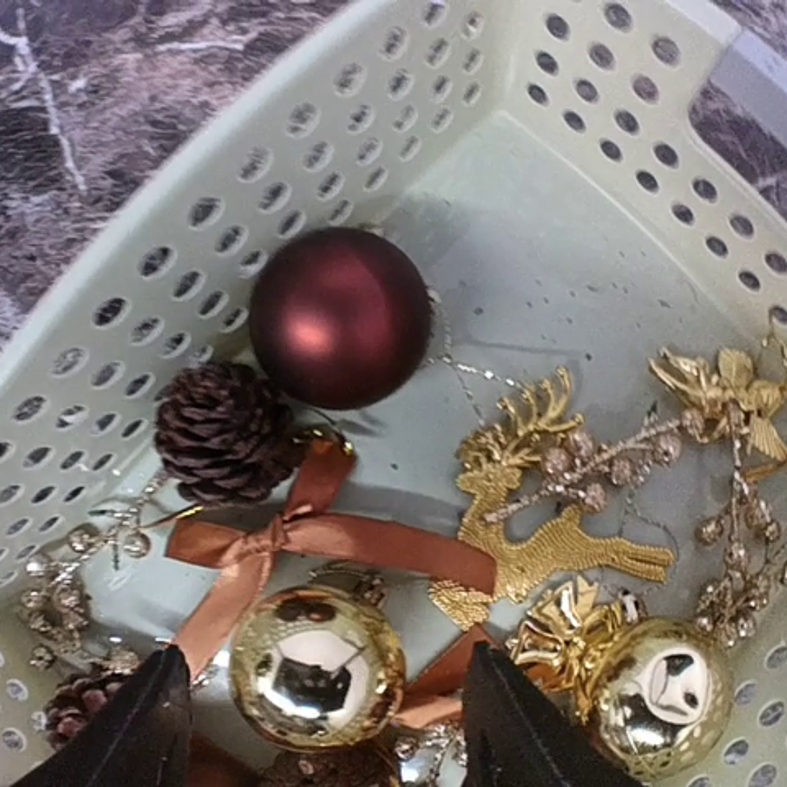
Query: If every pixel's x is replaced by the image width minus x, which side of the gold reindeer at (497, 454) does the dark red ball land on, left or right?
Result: right
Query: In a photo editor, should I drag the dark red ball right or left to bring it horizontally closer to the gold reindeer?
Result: right
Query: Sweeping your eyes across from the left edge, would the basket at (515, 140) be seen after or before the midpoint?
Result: after
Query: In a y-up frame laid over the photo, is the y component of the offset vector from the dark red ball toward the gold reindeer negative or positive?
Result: negative
